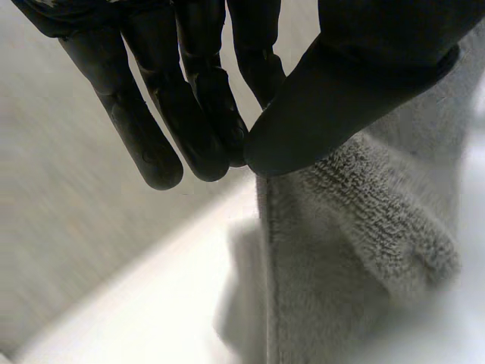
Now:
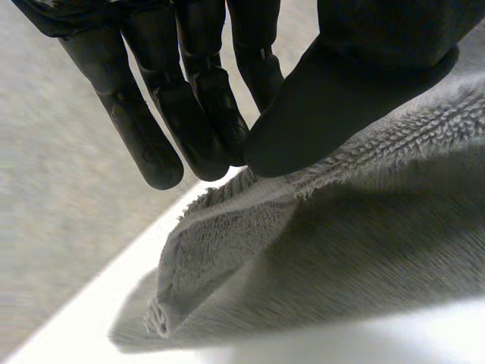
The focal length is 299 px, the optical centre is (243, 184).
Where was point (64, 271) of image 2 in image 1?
[124, 249]
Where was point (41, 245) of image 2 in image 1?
[111, 229]
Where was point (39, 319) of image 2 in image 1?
[107, 280]
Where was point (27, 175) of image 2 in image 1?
[107, 179]
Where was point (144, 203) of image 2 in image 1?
[185, 206]
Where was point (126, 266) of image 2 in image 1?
[167, 254]
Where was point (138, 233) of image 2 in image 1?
[178, 228]
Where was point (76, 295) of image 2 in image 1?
[131, 267]
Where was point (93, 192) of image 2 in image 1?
[149, 195]
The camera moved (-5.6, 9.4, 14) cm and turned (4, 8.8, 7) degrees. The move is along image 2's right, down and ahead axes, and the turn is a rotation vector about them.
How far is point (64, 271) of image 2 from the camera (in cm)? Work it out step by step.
In image 1: (124, 249)
Lens distortion: small
Without the rotation = (124, 249) rotated by (-4, -8.8, -7) degrees = (75, 296)
Disparity in y = 296 − 271 = 25 px
Pixels from centre = 296 − 184 = 112 px
Depth = (focal length × move down − pixels from centre × move ahead) / disparity = (299 × 9.4 − 112 × 14) / 25 = (2810.6 − 1568) / 25 = 1242.6 / 25 = 49.7 cm
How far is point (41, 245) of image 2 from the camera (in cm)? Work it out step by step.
In image 1: (111, 229)
Lens distortion: small
Without the rotation = (111, 229) rotated by (-4, -8.8, -7) degrees = (58, 276)
Disparity in y = 276 − 245 = 31 px
Pixels from centre = 276 − 184 = 92 px
Depth = (focal length × move down − pixels from centre × move ahead) / disparity = (299 × 9.4 − 92 × 14) / 31 = (2810.6 − 1288) / 31 = 1522.6 / 31 = 49.1 cm
